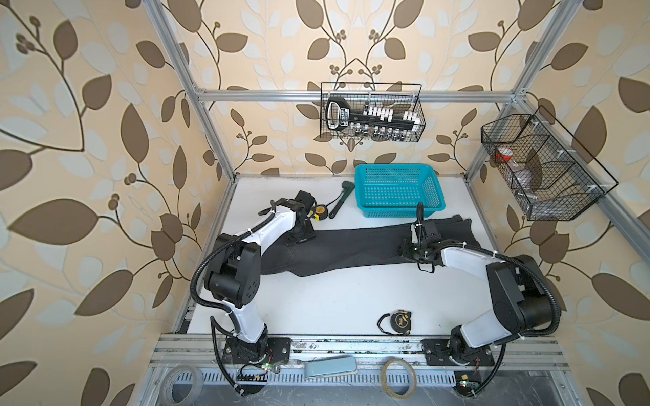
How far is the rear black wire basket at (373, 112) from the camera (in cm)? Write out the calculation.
Actual span ≈ 21.4 cm
Endpoints: (373, 83), (373, 140)
Span in pixels = 140 - 83 = 57 px
Focal length ≈ 250 px
Depth = focal length · actual span / span in pixels = 250 · 21.4 / 57 = 93.9 cm
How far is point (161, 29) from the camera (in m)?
0.758
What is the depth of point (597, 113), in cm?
65.9
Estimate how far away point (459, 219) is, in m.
1.051
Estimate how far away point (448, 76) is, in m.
0.893
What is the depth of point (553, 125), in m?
0.791
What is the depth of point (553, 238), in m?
0.803
